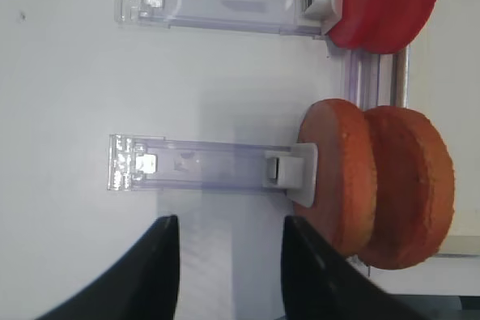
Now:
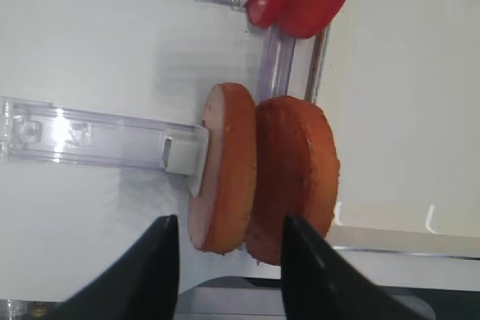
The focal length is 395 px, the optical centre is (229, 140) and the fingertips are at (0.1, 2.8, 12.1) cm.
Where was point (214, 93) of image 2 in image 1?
[315, 110]
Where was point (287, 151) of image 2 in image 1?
[395, 155]
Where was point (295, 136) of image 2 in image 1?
[402, 139]
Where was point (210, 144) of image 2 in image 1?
[319, 155]
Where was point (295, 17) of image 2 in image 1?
[382, 35]
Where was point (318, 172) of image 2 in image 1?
[434, 169]
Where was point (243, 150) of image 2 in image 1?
[361, 152]
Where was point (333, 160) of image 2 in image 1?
[445, 157]
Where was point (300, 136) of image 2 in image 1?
[409, 138]
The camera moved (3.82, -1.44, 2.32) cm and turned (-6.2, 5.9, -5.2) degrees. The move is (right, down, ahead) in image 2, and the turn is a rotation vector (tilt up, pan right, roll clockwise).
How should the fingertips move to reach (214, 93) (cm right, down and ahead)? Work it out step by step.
In image 1: (315, 110)
Lens distortion: small
Without the rotation = (315, 110) rotated by (6.2, -5.9, 5.2) degrees = (278, 74)
Shift in x = 278 - 214 = 64 px
Pixels from centre = 278 - 229 = 49 px
Depth = (focal length × move right - pixels from centre × move ahead) / shift = (395 × 3.82 - 49 × 2.32) / 64 = (1508.9 - 113.68) / 64 = 1395.22 / 64 = 21.8 cm
Right of the camera = (x - centre x) × depth / focal length = (214 - 229) × 21.8 / 395 = -0.8 cm
Down from the camera = (y - centre y) × depth / focal length = (93 - 140) × 21.8 / 395 = -2.6 cm
From the fingertips = (right, down, depth) - fingertips = (-0.8, -2.6, 21.8) - (0.1, 2.8, 12.1) = (-0.9, -5.4, 9.7) cm
Is that point where the fingertips would close? no
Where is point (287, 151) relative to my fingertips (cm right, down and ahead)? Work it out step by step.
In image 1: (395, 155)
Lens distortion: small
Without the rotation = (395, 155) rotated by (6.2, -5.9, 5.2) degrees = (349, 125)
Shift in x = 349 - 287 = 62 px
Pixels from centre = 349 - 229 = 120 px
Depth = (focal length × move right - pixels from centre × move ahead) / shift = (395 × 3.82 - 120 × 2.32) / 62 = (1508.9 - 278.4) / 62 = 1230.5 / 62 = 19.8 cm
Right of the camera = (x - centre x) × depth / focal length = (287 - 229) × 19.8 / 395 = 2.9 cm
Down from the camera = (y - centre y) × depth / focal length = (151 - 140) × 19.8 / 395 = 0.6 cm
From the fingertips = (right, down, depth) - fingertips = (2.9, 0.6, 19.8) - (0.1, 2.8, 12.1) = (2.8, -2.2, 7.7) cm
Is that point where the fingertips would close? no
